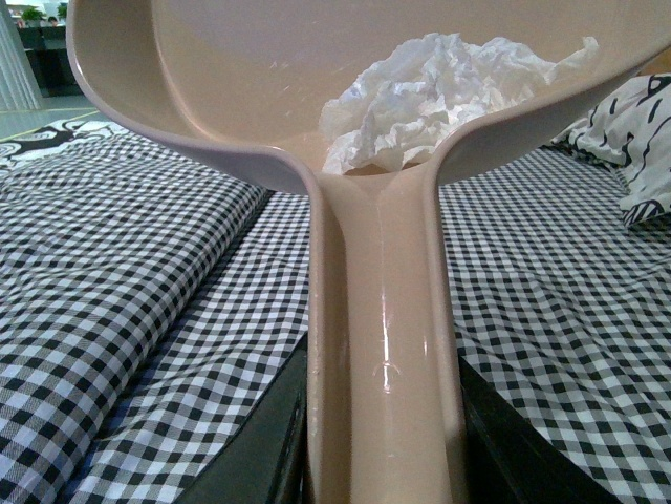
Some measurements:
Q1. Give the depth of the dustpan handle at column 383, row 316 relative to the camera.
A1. 8.8 cm

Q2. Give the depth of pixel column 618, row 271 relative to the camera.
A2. 57.8 cm

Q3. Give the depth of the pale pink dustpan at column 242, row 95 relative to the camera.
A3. 19.0 cm

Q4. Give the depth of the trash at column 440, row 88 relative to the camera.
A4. 14.0 cm

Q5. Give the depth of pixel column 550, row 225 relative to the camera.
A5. 72.1 cm

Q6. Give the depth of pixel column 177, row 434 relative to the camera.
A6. 36.3 cm

